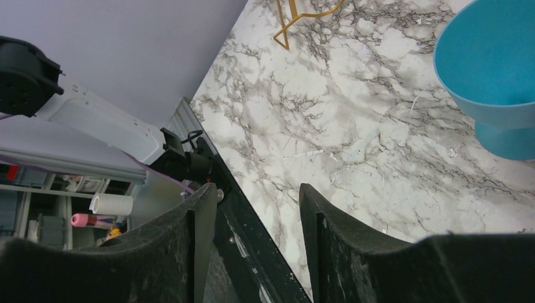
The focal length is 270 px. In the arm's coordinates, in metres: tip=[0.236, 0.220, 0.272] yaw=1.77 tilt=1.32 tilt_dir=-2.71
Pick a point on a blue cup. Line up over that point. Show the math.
Blue cup: pixel (485, 43)
Where the gripper would land: (409, 224)
Gap right in the picture ≈ 0.114 m
Gap up in the picture ≈ 0.114 m
Picture right, in the arm's axes = (cos(yaw), sin(yaw)) = (cos(1.77), sin(1.77)) = (-0.198, 0.980)
Picture up, in the arm's axes = (-sin(yaw), cos(yaw)) = (-0.980, -0.198)
Move = gap right × picture right + gap up × picture up = 0.114 × (-0.198, 0.980) + 0.114 × (-0.980, -0.198) = (-0.134, 0.089) m
Target = tip + move = (0.236, 0.220) + (-0.134, 0.089) = (0.102, 0.309) m
Length of the move = √((-0.134)² + 0.089²) = 0.161 m
Already lined up (within 0.02 m)? 0.161 ≥ 0.02, so no
